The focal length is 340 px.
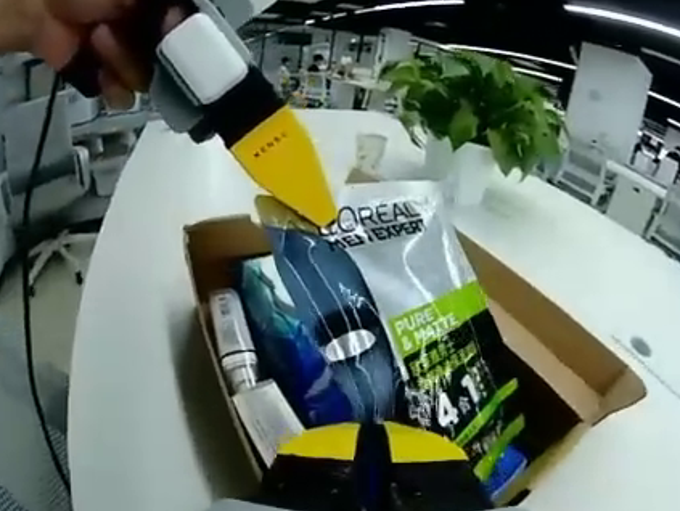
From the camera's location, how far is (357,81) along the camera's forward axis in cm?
558.3

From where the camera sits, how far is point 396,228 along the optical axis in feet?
0.461

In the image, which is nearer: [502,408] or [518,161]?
[502,408]

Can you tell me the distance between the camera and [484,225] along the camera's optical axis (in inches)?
22.09

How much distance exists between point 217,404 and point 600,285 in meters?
0.554

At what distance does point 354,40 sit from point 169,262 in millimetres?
6837

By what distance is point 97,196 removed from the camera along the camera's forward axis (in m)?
1.879

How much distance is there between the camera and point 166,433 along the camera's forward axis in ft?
0.644

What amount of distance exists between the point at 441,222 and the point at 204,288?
0.235 m

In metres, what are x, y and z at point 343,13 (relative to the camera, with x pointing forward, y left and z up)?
(5.389, 0.051, 4.700)

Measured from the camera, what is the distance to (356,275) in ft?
0.420

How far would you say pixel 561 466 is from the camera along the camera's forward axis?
0.607 ft

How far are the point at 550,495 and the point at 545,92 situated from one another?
631 millimetres

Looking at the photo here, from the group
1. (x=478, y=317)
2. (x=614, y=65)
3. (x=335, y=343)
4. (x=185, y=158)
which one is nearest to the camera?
(x=335, y=343)

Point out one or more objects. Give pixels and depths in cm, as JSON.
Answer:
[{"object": "pouch", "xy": [405, 320], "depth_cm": 13.1}, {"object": "open shoe box", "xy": [571, 359], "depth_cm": 25.9}]

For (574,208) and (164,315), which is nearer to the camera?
(164,315)

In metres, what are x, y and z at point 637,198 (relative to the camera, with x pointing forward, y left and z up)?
(2.047, -2.512, 0.518)

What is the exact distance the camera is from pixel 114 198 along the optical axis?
0.521m
